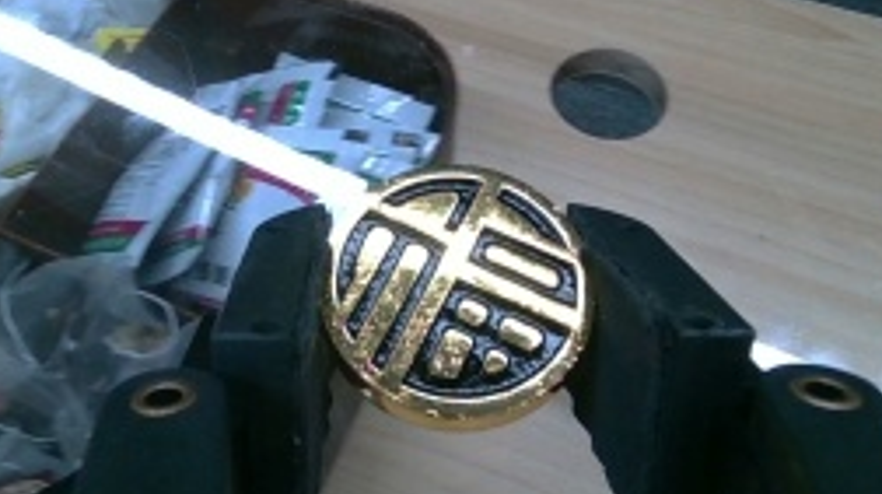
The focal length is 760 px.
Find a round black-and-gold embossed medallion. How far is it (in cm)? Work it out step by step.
Position in the image: (456, 296)
Opposite edges: (456, 169), (456, 425)
Span in the image = 425 − 169 = 256 px
Real span ≈ 3.1 cm
Depth = focal length × real span ÷ span in the image = 760 × 3.1 ÷ 256 = 9.2 cm
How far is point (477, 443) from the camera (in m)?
0.258
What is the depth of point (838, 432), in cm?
6.3
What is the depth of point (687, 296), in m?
0.077
